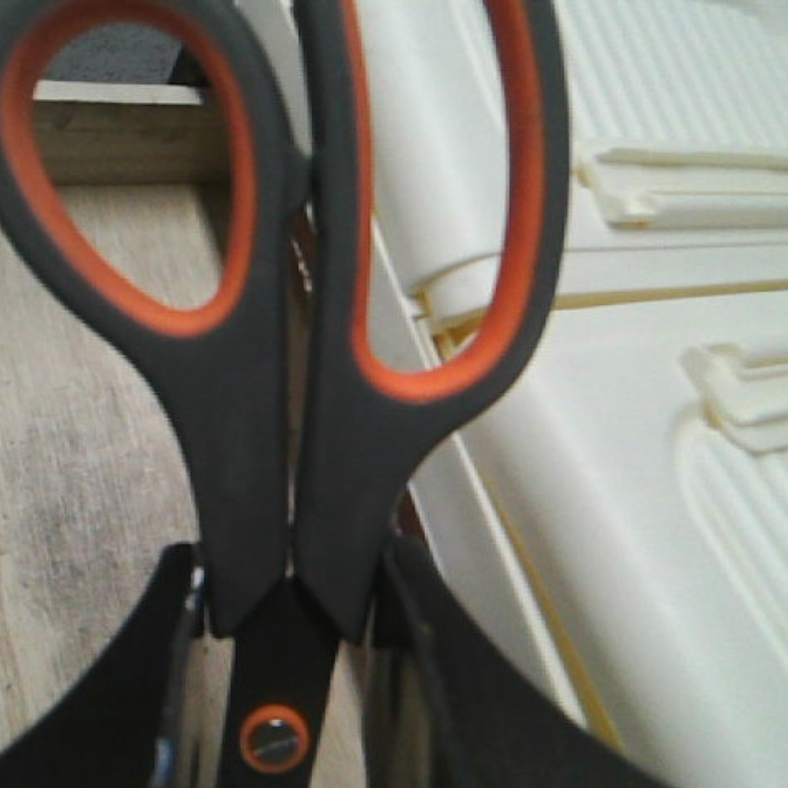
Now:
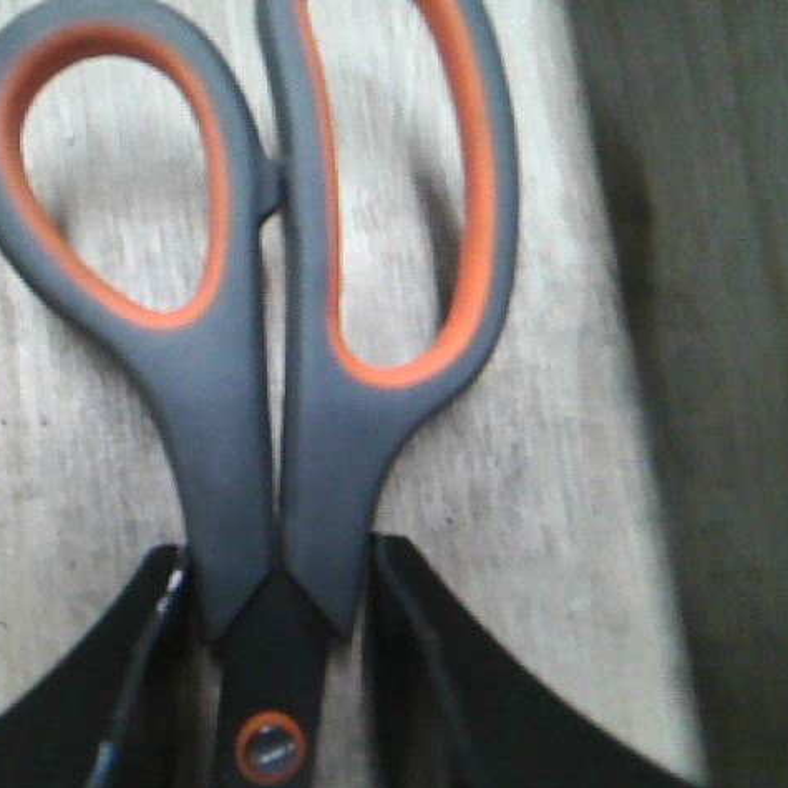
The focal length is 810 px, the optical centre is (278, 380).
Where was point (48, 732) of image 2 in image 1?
on the gripper
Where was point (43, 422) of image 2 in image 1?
[6, 514]
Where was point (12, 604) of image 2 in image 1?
out of view
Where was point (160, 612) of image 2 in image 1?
on the gripper
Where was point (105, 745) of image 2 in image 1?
on the gripper
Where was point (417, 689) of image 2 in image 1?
on the gripper
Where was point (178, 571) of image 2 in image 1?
on the gripper
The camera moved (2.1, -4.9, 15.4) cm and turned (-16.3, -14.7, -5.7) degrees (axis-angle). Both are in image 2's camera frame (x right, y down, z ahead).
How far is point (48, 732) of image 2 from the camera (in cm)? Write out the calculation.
In image 1: it moves with the camera, so can't triangulate
Depth by eye ≈ 7.1 cm
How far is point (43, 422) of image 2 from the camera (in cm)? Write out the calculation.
In image 1: (6, 514)
Lens distortion: small
With the camera's turn undone = (6, 514) rotated by (16.3, 14.7, 5.7) degrees = (225, 264)
Disparity in x = 225 - 43 = 182 px
Pixels from centre = 225 - 278 = -53 px
Depth = (focal length × move right - pixels from centre × move ahead) / disparity = (810 × 2.1 - (-53) × 15.4) / 182 = (1701 - (-816.2)) / 182 = 2517.2 / 182 = 13.8 cm
